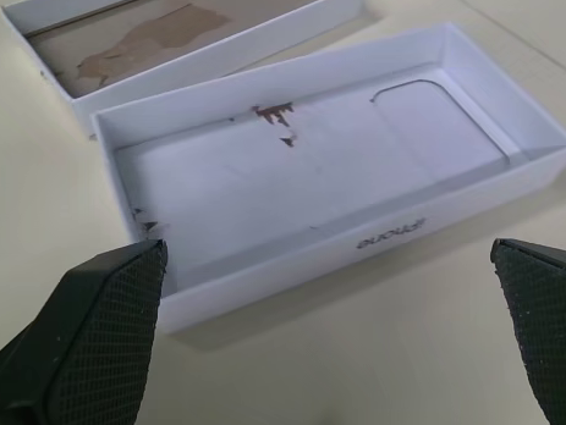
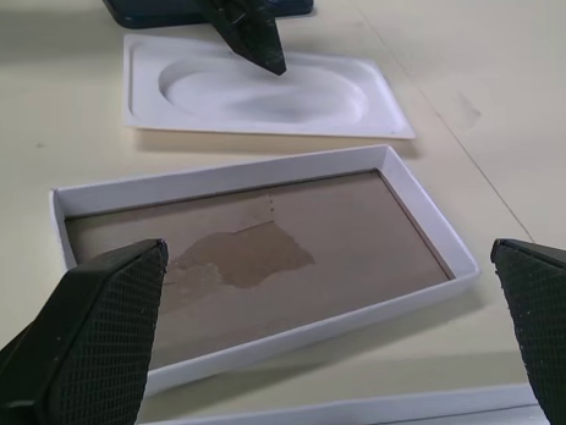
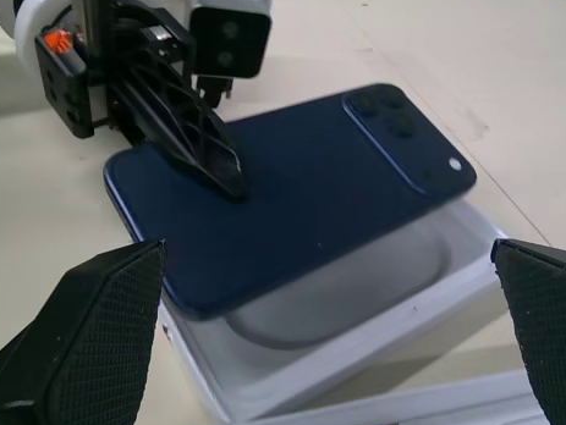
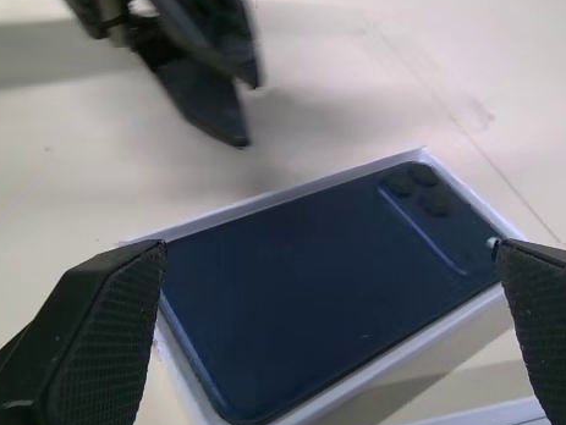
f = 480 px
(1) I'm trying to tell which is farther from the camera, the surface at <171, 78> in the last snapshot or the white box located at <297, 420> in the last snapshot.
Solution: Of the surface at <171, 78> in the last snapshot and the white box located at <297, 420> in the last snapshot, the one sitting further away is the surface at <171, 78> in the last snapshot.
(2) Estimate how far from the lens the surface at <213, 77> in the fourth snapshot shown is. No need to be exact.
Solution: The surface at <213, 77> in the fourth snapshot shown sits 19 cm from the camera.
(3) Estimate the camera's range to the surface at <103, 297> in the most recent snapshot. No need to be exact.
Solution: From where the picture was taken, the surface at <103, 297> in the most recent snapshot is about 7 cm away.
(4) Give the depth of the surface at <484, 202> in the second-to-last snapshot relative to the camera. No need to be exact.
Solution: The surface at <484, 202> in the second-to-last snapshot sits 31 cm from the camera.
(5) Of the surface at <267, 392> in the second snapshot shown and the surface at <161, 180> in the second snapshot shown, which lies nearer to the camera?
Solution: Between the surface at <267, 392> in the second snapshot shown and the surface at <161, 180> in the second snapshot shown, the one that comes first in depth is the surface at <267, 392> in the second snapshot shown.
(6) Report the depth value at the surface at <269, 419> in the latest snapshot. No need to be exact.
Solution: From the lens, the surface at <269, 419> in the latest snapshot is about 16 cm away.
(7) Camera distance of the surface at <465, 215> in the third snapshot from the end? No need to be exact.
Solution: The distance between the lens and the surface at <465, 215> in the third snapshot from the end is 28 cm.
